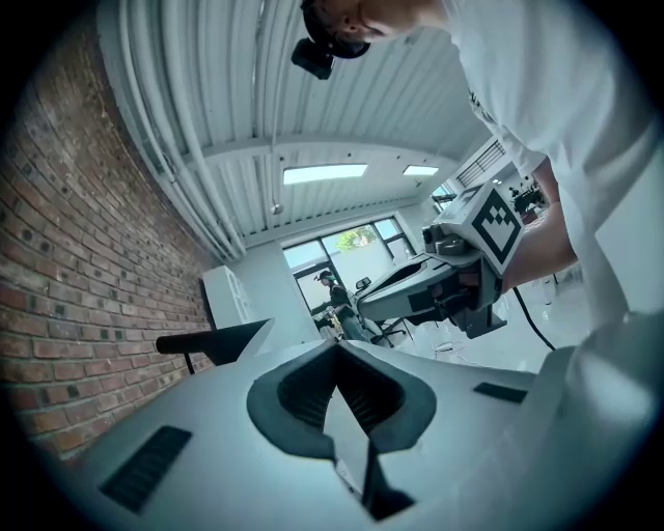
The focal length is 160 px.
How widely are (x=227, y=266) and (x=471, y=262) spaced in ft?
10.74

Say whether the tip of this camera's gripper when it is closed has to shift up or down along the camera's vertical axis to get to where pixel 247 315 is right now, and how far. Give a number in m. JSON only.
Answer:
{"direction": "down", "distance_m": 0.552}

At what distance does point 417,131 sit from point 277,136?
232.2cm

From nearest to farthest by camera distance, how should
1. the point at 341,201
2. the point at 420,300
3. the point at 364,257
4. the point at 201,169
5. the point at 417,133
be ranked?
the point at 420,300 → the point at 201,169 → the point at 417,133 → the point at 341,201 → the point at 364,257

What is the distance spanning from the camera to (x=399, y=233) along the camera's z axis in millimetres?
4352

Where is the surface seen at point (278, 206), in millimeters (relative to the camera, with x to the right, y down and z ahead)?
(-732, -778, 1973)

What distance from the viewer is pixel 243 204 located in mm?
2114

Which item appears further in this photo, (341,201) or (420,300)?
(341,201)

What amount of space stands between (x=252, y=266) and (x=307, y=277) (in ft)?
3.71

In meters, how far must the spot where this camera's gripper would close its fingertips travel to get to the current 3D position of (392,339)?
3.00

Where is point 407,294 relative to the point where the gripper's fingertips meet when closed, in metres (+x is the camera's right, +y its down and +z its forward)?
(0.063, -0.025, 0.030)

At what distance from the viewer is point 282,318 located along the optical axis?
263.1cm

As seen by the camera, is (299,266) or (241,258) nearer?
(241,258)

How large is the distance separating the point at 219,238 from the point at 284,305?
5.115ft

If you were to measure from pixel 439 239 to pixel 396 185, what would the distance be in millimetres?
4152

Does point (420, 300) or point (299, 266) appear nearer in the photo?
point (420, 300)

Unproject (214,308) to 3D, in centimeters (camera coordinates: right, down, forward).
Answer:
(-117.3, 43.6, 130.0)

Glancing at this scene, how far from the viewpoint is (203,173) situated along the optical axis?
1.02 meters

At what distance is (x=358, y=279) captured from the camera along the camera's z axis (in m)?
3.56

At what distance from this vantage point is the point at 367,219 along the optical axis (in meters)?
3.98

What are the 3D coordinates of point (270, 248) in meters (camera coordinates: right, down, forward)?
(-1.249, -0.322, 2.981)

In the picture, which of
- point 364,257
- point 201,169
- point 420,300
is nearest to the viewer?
point 420,300

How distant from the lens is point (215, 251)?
2.22 metres

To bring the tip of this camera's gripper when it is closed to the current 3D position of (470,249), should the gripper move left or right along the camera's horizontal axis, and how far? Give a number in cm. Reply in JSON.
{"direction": "right", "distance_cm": 12.4}

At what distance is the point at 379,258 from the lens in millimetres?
3886

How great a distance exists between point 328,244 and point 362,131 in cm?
237.7

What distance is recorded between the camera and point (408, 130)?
6.362ft
